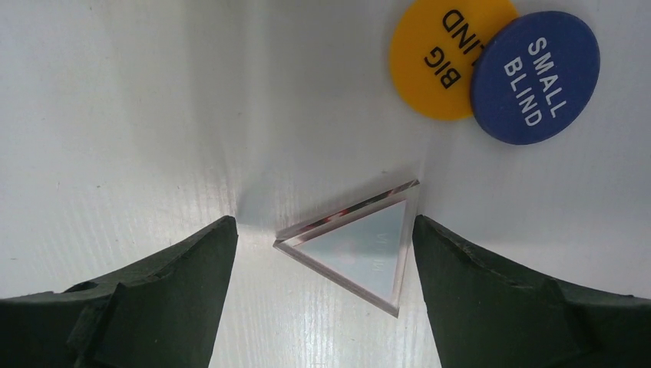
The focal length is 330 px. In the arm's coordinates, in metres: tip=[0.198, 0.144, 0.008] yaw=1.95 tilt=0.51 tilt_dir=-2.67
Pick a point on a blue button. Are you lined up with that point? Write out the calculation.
Blue button: pixel (536, 68)
Where the gripper would land: (325, 219)
Gap right in the picture ~ 0.076 m
Gap up in the picture ~ 0.067 m
Picture right, in the arm's axes = (cos(yaw), sin(yaw)) = (cos(1.95), sin(1.95)) = (-0.370, 0.929)
Picture up, in the arm's axes = (-sin(yaw), cos(yaw)) = (-0.929, -0.370)
Move = gap right * picture right + gap up * picture up = 0.076 * (-0.370, 0.929) + 0.067 * (-0.929, -0.370) = (-0.090, 0.046) m
New position = tip + move = (0.198, 0.144) + (-0.090, 0.046) = (0.108, 0.190) m
Distance to move = sqrt((-0.090)**2 + 0.046**2) = 0.101 m
Lined up (within 0.02 m)? 0.101 >= 0.02, so no
